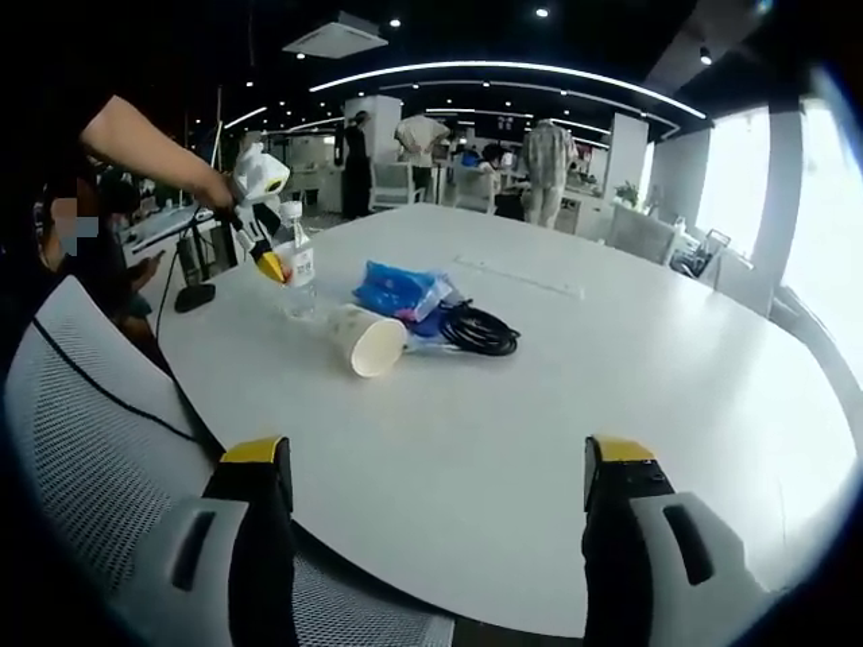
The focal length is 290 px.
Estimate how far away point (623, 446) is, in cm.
8.0
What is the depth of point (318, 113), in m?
4.567
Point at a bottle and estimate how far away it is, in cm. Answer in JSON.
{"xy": [301, 282], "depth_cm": 37.1}
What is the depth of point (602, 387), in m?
0.323
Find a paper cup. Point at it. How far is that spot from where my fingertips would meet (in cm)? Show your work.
Where the fingertips would meet: pixel (459, 435), depth ≈ 12.8 cm
Paper cup: pixel (370, 340), depth ≈ 30.5 cm
Forward = object depth - fingertip depth = 30.5 - 12.8 = 17.7 cm
Right of the fingertips ≈ -8.3 cm
Down from the fingertips ≈ -3.2 cm
Straight-line distance = sqrt(forward^2 + right^2 + down^2) = sqrt(17.7^2 + (-8.3)^2 + (-3.2)^2) = 19.8 cm
